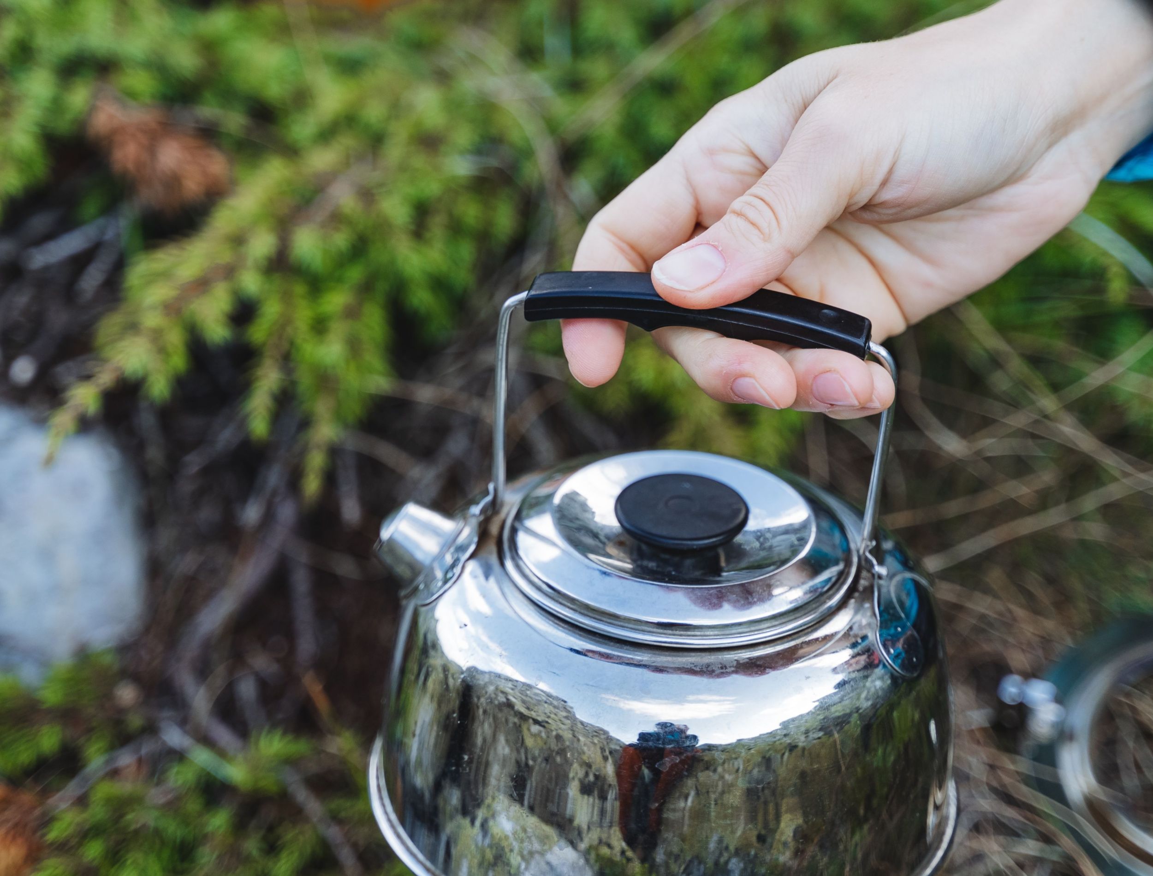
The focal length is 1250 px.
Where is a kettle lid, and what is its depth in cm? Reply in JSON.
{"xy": [678, 547], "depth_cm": 32.3}
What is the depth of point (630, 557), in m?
0.330
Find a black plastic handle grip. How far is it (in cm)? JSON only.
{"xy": [718, 319], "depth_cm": 33.0}
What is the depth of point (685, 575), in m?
0.323
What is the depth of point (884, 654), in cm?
32.9
